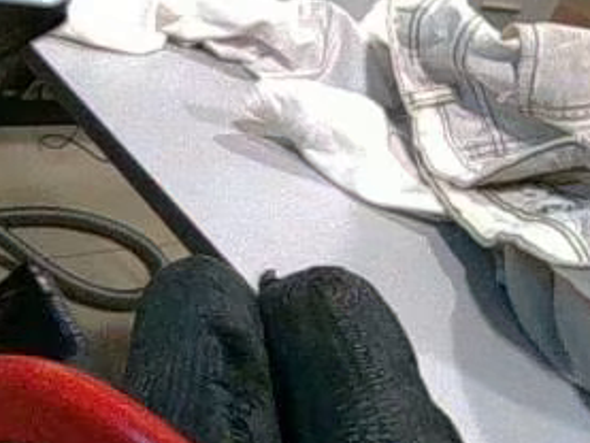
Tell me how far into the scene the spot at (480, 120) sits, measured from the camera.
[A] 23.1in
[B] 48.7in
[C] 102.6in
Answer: A
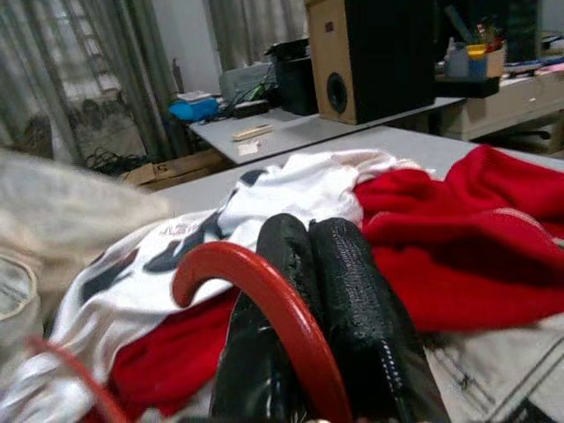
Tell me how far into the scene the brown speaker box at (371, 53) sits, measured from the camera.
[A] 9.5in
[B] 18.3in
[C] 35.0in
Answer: C
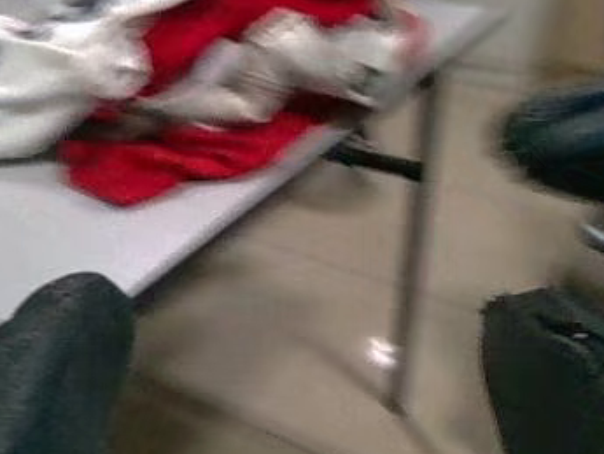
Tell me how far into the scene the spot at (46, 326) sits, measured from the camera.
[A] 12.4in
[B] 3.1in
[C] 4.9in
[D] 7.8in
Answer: B
